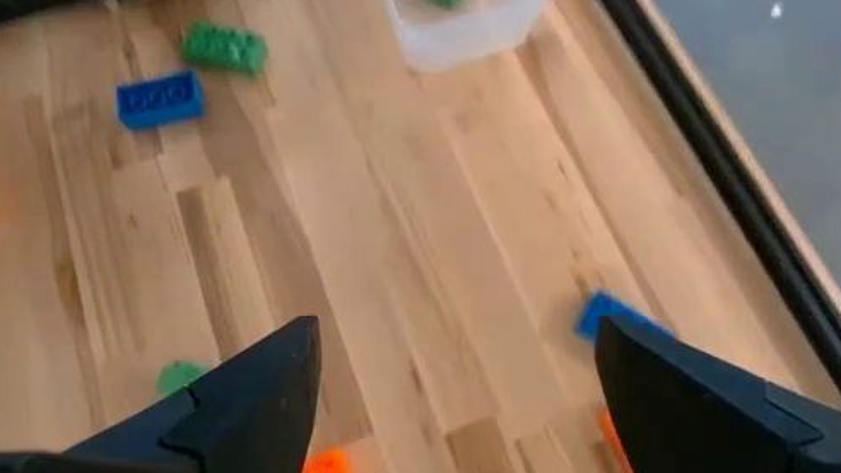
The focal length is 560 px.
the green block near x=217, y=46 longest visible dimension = 7.2 centimeters
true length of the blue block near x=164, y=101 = 7.1 centimeters
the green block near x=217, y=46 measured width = 3.6 centimeters
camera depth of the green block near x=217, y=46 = 47.2 centimeters
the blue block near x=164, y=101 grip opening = 3.5 centimeters
